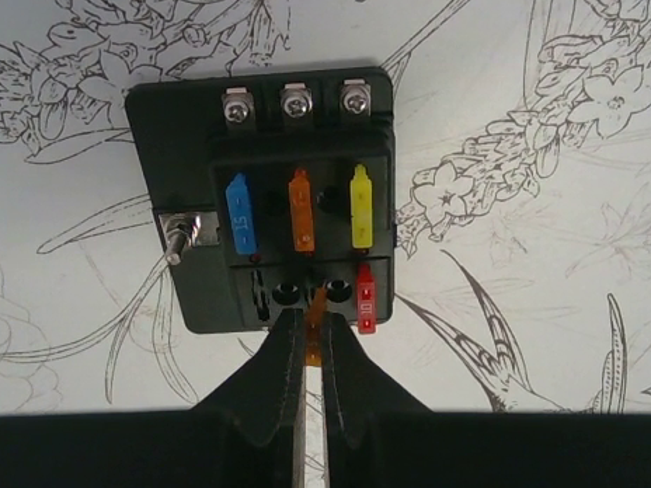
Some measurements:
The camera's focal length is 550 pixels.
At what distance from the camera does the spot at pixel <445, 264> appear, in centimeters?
The distance between the lens and the spot at pixel <445, 264> is 18.0 centimeters.
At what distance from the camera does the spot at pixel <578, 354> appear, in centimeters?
The distance between the lens and the spot at pixel <578, 354> is 20.4 centimeters.
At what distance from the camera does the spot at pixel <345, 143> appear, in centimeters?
The distance between the lens and the spot at pixel <345, 143> is 13.8 centimeters.
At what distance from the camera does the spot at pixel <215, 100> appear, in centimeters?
The distance between the lens and the spot at pixel <215, 100> is 14.2 centimeters.
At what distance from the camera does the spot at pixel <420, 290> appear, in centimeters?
The distance between the lens and the spot at pixel <420, 290> is 18.6 centimeters.
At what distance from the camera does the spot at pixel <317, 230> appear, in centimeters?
The distance between the lens and the spot at pixel <317, 230> is 14.7 centimeters.
